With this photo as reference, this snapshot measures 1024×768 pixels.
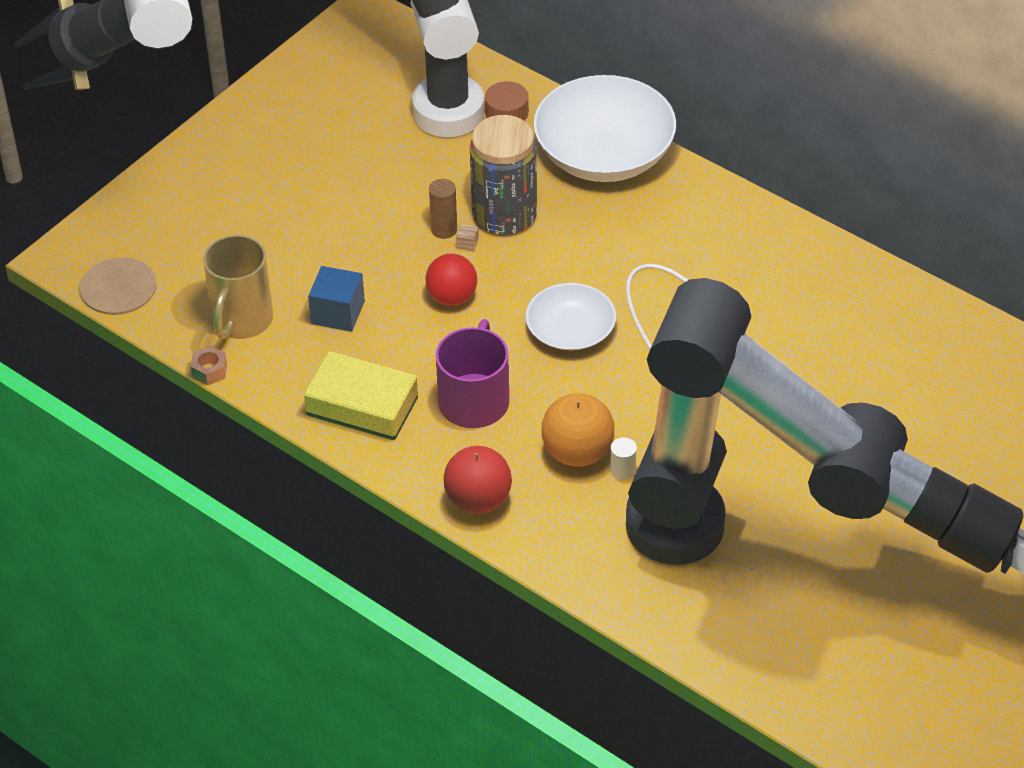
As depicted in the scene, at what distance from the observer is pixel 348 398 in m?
2.941

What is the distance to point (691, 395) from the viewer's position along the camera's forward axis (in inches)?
103.00

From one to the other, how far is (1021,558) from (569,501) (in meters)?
0.513

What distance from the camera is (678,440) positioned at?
8.849 ft

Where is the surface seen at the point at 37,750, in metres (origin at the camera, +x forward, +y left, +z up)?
(3.484, 0.640, -0.494)

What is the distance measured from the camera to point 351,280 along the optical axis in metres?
3.046

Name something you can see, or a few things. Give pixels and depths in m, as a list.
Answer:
- coaster (118, 286): 3.110 m
- nut (210, 372): 2.994 m

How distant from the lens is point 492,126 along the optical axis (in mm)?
3095

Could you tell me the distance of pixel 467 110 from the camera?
3.261 m

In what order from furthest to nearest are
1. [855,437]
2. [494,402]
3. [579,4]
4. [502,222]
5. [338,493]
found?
[338,493], [579,4], [502,222], [494,402], [855,437]

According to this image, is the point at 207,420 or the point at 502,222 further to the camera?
the point at 207,420

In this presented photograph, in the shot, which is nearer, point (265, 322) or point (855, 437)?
point (855, 437)

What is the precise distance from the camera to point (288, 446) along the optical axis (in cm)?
296.2

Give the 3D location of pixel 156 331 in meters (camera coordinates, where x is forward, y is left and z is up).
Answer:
(3.066, 0.422, 0.062)

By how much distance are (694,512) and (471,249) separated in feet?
1.801

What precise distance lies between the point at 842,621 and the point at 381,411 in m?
0.571

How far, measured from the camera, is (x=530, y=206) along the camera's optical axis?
10.307 feet

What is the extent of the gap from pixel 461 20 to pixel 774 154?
1.643 ft
